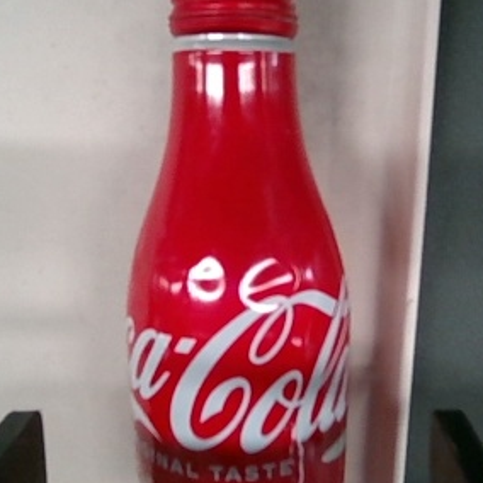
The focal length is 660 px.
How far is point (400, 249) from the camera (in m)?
0.19
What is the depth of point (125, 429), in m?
0.20
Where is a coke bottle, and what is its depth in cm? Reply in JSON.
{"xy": [238, 351], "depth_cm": 13.6}
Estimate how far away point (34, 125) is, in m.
0.19
